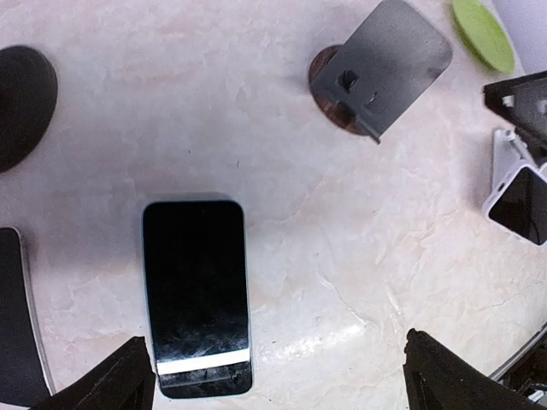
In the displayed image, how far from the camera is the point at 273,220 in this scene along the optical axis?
0.736 feet

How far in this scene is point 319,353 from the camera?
0.22m

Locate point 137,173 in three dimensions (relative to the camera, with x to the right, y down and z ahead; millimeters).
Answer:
(-98, -23, 200)

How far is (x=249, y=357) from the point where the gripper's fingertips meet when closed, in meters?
0.12

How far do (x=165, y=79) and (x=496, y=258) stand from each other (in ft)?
1.31

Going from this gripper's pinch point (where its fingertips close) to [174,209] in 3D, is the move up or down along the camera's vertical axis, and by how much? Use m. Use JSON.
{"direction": "up", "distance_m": 0.048}

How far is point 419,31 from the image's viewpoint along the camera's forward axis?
0.560 ft

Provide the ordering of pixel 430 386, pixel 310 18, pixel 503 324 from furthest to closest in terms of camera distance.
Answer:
pixel 503 324 > pixel 310 18 > pixel 430 386

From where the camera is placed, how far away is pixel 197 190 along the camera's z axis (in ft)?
0.69

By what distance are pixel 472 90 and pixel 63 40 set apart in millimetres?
459

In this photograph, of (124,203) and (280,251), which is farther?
(280,251)

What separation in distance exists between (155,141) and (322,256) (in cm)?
15.4

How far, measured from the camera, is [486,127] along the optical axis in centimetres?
31.5

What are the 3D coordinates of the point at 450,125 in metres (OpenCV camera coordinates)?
(0.199, -0.091, 0.292)

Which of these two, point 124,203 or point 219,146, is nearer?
point 124,203

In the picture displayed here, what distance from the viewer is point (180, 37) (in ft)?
0.72

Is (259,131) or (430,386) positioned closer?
(430,386)

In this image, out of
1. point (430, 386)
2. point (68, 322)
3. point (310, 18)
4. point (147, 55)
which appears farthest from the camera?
point (310, 18)

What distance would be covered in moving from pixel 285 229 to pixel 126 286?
0.405ft

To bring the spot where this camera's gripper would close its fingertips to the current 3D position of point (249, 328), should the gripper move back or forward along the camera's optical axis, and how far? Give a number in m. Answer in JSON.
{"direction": "forward", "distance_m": 0.109}

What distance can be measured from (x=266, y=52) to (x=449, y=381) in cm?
25.8

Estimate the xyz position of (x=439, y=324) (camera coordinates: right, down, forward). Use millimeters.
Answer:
(168, 121, 260)

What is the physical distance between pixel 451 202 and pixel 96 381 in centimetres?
32.3

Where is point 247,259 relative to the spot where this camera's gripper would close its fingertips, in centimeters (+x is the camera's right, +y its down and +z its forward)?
(-2.1, -1.2, 12.1)

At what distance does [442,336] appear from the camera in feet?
0.85

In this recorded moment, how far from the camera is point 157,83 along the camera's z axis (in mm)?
211

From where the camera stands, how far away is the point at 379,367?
23.6cm
